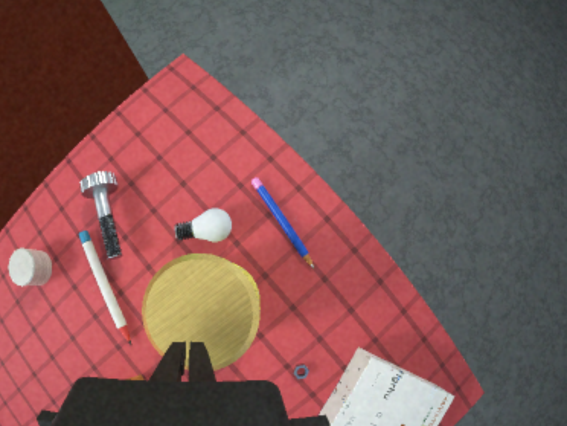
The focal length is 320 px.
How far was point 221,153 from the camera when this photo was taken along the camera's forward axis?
31.3cm

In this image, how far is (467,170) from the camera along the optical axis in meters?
1.19

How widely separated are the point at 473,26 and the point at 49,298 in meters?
2.06

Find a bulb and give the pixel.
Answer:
(206,226)

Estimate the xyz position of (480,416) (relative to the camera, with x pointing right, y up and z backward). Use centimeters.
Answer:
(89.6, -79.1, -100.5)

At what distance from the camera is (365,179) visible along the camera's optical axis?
1.14 m

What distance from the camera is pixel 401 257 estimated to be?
1.10 meters

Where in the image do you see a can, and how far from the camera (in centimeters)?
(203,307), 17.8 centimeters

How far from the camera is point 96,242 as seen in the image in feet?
0.94

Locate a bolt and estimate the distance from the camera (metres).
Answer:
[99, 191], 0.271 metres

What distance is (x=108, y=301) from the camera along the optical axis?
0.27 m

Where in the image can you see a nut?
(304, 374)

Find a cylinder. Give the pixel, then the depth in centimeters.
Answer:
[29, 267], 24.3 centimeters

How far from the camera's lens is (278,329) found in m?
0.28

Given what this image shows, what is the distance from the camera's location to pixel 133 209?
11.64 inches

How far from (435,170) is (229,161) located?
1.09 meters

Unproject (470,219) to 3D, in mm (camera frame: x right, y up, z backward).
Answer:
(753, -5, -1150)

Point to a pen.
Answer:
(282, 220)
